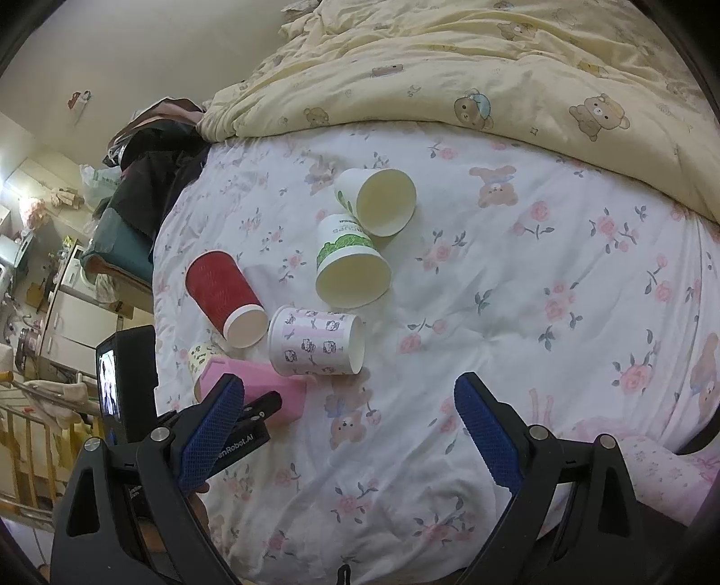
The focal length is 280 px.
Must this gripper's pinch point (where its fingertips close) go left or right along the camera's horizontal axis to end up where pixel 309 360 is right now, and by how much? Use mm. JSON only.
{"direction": "left", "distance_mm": 34}

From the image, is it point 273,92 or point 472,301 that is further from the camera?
point 273,92

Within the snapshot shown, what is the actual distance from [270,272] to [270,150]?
1.072 feet

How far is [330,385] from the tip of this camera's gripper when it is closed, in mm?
142

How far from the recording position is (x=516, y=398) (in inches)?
6.64

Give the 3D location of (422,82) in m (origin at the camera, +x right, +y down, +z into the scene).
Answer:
(0.095, -0.280, 0.266)

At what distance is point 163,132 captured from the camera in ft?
2.646

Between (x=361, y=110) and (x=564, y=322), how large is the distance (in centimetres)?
38.8

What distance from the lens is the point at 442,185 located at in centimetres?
27.1

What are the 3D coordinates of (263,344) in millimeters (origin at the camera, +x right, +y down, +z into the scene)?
(-106, 56, 331)

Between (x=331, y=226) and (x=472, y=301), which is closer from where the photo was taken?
(x=472, y=301)

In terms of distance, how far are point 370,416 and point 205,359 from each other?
0.651 feet

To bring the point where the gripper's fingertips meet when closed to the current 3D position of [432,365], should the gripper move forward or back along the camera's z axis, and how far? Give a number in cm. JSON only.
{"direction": "forward", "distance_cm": 8.9}

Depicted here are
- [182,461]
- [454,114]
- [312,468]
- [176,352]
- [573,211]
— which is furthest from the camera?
[176,352]

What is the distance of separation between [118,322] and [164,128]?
217.5cm

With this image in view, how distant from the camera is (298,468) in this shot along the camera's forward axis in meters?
0.241

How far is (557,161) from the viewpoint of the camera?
202mm

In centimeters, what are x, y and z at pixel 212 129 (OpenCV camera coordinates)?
(-45.6, -57.1, 71.8)

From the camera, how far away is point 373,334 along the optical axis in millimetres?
263

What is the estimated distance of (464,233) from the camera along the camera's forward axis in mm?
242

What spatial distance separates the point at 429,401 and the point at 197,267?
0.324 metres

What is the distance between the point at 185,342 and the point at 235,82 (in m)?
1.379

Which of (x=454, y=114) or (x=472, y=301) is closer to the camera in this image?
(x=472, y=301)

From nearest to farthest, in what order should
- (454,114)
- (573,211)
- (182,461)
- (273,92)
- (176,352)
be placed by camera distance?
(182,461) → (573,211) → (454,114) → (176,352) → (273,92)

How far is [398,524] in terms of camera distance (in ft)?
0.555

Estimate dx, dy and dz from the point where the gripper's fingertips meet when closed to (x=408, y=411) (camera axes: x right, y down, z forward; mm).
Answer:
(48, 56, 82)

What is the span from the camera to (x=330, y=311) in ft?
0.972
